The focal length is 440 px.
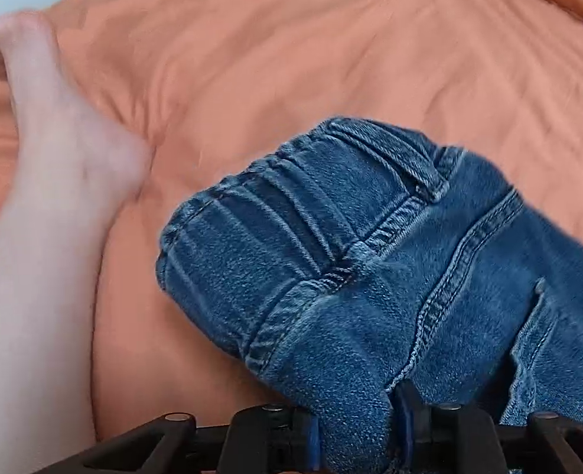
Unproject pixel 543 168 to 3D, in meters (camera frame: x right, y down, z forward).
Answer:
(0.197, -0.060, 0.303)

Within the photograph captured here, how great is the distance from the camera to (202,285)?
0.139 metres

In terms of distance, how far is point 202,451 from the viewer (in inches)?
3.54

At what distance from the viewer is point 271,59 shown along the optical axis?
0.351 metres

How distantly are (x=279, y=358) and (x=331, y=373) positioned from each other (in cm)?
1.5

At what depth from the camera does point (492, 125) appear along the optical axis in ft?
1.088

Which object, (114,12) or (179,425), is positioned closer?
(179,425)

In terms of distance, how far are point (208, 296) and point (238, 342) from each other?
0.019 meters

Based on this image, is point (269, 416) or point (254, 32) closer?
point (269, 416)

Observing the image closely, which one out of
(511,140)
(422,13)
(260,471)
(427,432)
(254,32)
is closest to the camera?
(260,471)

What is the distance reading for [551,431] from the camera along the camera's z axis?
74 mm

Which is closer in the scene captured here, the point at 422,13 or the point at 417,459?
the point at 417,459

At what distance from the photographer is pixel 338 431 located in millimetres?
111

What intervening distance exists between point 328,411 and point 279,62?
1.007 ft

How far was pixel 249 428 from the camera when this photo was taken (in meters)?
0.091

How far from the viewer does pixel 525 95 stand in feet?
1.232

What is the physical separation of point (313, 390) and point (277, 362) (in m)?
0.013

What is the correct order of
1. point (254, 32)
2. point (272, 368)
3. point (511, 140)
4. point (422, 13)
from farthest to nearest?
1. point (422, 13)
2. point (254, 32)
3. point (511, 140)
4. point (272, 368)

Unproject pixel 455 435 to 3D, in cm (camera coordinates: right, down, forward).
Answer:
(3.5, 4.3, 8.3)

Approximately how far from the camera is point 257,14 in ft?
1.414

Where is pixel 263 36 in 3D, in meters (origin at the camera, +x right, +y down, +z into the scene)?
(-0.033, -0.192, 0.389)

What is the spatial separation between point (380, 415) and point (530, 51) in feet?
1.687

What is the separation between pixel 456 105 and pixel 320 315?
290 millimetres
